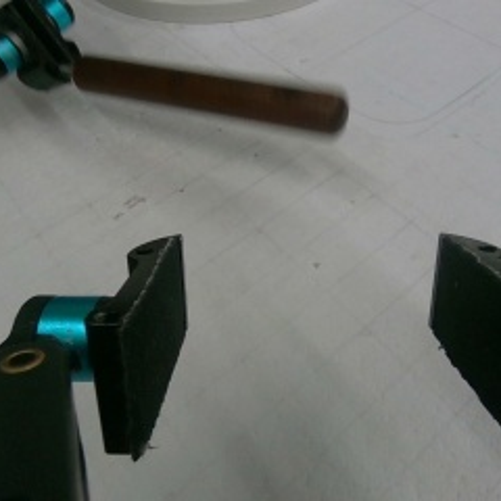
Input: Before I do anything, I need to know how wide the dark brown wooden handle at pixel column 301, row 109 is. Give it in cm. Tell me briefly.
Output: roughly 1.3 cm
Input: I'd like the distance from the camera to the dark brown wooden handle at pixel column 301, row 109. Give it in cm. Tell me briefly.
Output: Somewhere near 17.0 cm.
